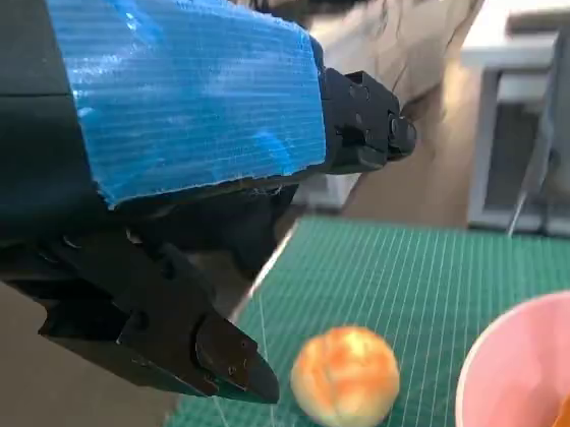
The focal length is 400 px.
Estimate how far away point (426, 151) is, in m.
1.97
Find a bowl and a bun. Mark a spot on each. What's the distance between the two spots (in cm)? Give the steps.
Bowl: at (509, 378), depth ≈ 24.1 cm
Bun: at (345, 378), depth ≈ 27.0 cm
Difference across the image ≈ 9.9 cm
Depth difference = 27.0 − 24.1 = 2.9 cm
Distance = √(difference across the image² + depth difference²) = √(9.9² + 2.9²) = 10.3 cm
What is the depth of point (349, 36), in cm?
154.7
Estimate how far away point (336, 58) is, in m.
1.48
